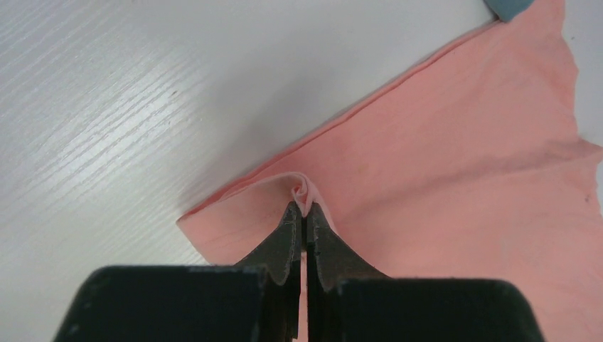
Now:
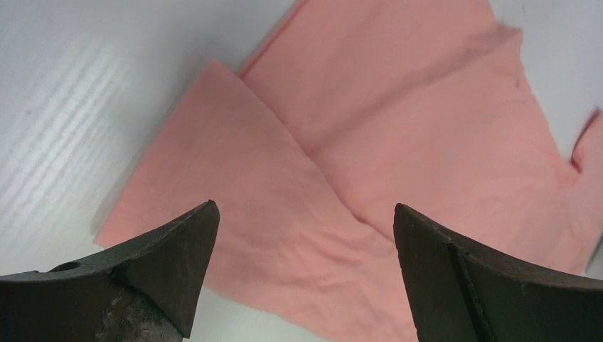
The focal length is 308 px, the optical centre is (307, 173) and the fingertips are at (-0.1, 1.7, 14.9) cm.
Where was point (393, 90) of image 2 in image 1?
[470, 169]
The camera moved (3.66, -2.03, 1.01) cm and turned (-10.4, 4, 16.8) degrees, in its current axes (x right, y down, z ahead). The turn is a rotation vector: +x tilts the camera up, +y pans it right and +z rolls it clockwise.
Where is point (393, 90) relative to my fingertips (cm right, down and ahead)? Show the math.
Same point in image 1: (470, 169)
Lens distortion: small
With the camera's turn undone = (470, 169) rotated by (10.4, -4, -16.8) degrees = (432, 70)
Disparity in x = 432 - 393 = 39 px
Pixels from centre = 432 - 307 = 125 px
Depth = (focal length × move right - pixels from centre × move ahead) / disparity = (308 × 3.66 - 125 × 1.01) / 39 = (1127.28 - 126.25) / 39 = 1001.03 / 39 = 25.7 cm
Right of the camera = (x - centre x) × depth / focal length = (393 - 307) × 25.7 / 308 = 7.2 cm
Down from the camera = (y - centre y) × depth / focal length = (90 - 173) × 25.7 / 308 = -6.9 cm
Offset = (right, down, depth) - fingertips = (7.2, -6.9, 25.7) - (-0.1, 1.7, 14.9) = (7.3, -8.6, 10.8) cm
Between the fingers? no
